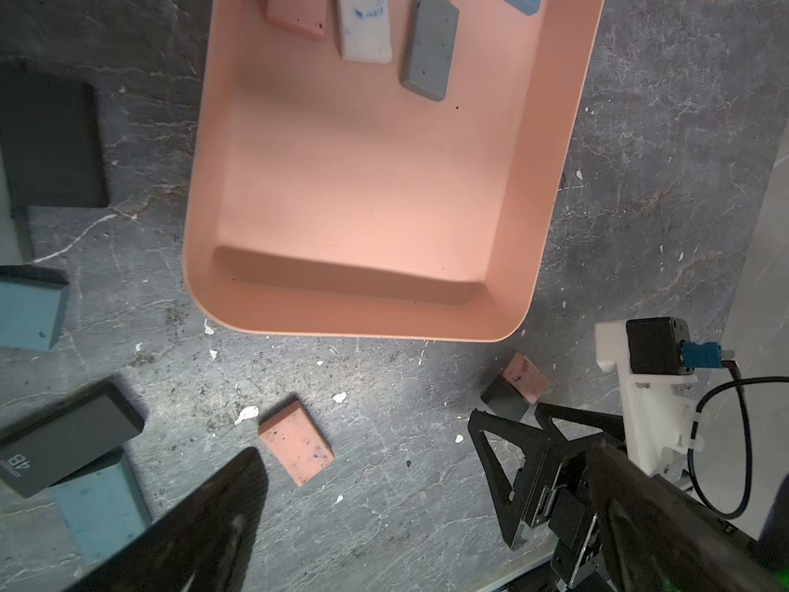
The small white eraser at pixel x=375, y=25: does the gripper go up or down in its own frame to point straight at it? up
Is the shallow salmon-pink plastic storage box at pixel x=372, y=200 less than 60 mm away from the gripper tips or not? nope
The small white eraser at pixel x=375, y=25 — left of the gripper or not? yep
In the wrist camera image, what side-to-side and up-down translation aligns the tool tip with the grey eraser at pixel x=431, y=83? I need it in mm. right by 2 mm, then up by 98 mm
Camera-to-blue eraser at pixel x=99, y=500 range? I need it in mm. 152 mm
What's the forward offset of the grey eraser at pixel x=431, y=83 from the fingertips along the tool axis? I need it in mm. 146 mm
